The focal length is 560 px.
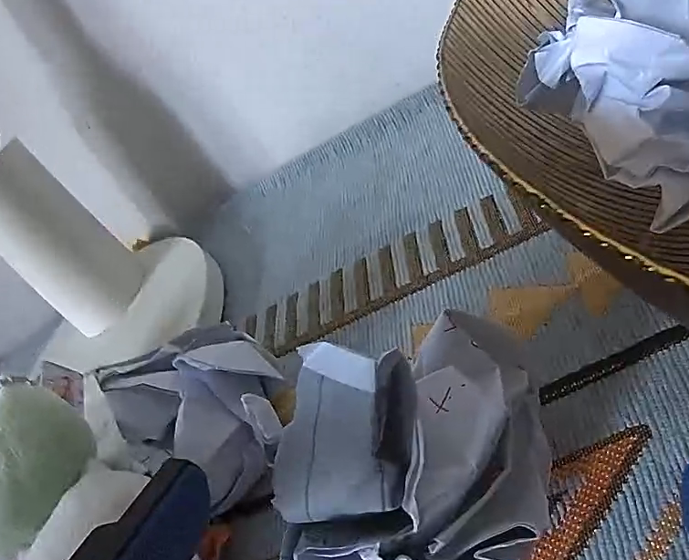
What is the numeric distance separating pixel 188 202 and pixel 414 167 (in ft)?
0.459

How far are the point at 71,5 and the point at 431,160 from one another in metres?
0.191

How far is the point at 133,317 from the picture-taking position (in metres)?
0.248

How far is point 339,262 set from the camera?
0.713ft

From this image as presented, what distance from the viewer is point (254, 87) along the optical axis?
0.872 feet

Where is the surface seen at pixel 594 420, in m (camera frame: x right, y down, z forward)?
(0.060, 0.034, 0.123)

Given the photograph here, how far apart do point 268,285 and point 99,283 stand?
0.269 ft

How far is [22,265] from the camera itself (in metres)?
0.219

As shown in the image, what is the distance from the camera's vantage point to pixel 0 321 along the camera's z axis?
13.82 inches

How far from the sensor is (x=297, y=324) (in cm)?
20.7

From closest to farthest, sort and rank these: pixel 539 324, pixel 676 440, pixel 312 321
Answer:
pixel 676 440 → pixel 539 324 → pixel 312 321

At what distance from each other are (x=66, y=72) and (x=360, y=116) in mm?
157

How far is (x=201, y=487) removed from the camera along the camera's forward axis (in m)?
0.106

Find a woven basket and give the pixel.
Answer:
(508, 166)

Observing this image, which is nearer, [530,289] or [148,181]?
[530,289]

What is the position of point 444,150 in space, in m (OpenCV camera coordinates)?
(0.041, -0.054, 0.226)

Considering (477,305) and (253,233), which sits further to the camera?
(253,233)

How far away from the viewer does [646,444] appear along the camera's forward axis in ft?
0.365
